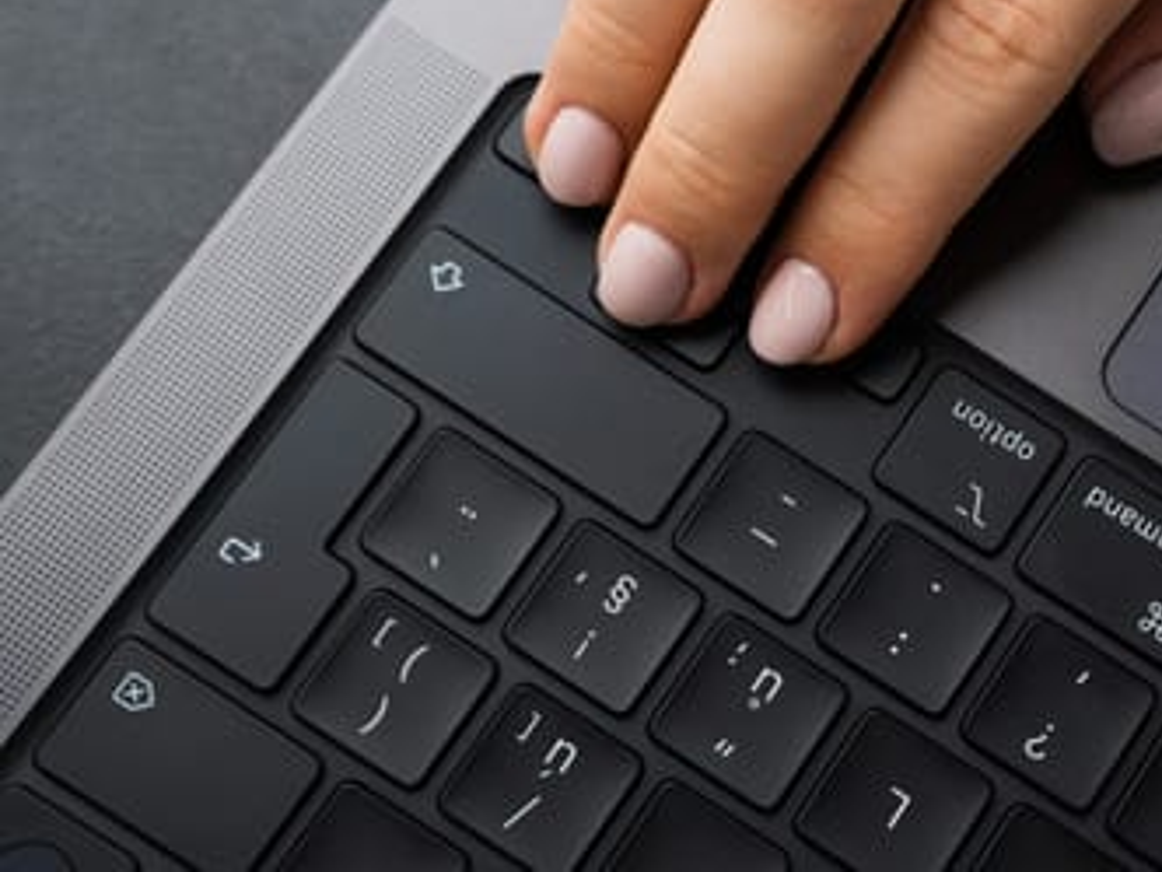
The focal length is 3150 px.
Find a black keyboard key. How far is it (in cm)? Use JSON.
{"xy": [540, 376], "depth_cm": 34.3}
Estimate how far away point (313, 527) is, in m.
0.336
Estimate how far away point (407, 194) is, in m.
0.348
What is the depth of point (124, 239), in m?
0.403
